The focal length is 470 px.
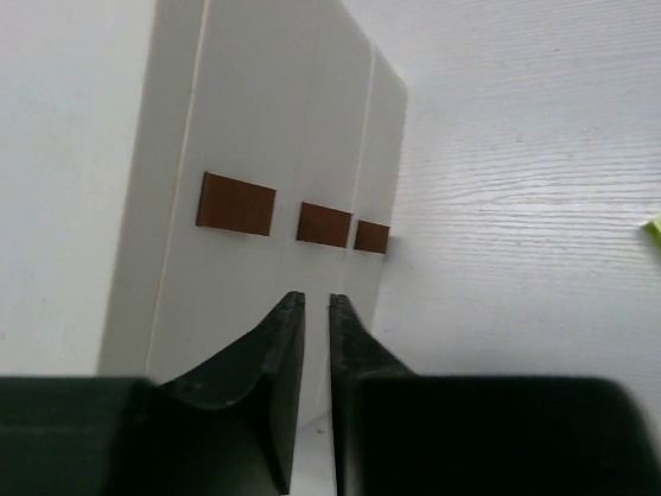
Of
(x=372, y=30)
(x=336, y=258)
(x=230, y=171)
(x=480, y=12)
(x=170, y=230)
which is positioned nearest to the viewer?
(x=170, y=230)

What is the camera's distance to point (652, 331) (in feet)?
0.946

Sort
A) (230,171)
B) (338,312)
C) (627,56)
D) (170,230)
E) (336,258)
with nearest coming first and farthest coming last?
(338,312), (170,230), (230,171), (336,258), (627,56)

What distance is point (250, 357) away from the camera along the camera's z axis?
9.2cm

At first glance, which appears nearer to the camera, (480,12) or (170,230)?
(170,230)

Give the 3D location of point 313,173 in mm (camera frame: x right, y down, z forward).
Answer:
(-9, -39, 244)

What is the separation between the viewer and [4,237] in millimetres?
179

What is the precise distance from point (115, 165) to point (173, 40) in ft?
0.146

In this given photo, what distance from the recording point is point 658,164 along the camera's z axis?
29.3 centimetres

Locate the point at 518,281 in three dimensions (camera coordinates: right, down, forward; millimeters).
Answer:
(131, 24, 324)

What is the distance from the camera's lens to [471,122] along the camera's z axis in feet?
1.132

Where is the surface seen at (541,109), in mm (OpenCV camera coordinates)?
(148, -97, 325)

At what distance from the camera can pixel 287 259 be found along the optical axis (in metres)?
0.234

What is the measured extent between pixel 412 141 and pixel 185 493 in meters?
0.342

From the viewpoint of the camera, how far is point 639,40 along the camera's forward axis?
0.994 ft

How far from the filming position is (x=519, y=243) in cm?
32.5

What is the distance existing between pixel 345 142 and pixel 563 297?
17.9cm

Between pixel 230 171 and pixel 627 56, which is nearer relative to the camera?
pixel 230 171

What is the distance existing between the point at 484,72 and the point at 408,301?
0.589 feet

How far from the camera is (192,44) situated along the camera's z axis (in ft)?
0.517

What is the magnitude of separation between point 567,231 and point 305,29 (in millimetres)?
216

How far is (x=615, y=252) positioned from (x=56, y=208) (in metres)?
0.314

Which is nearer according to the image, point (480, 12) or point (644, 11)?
point (644, 11)
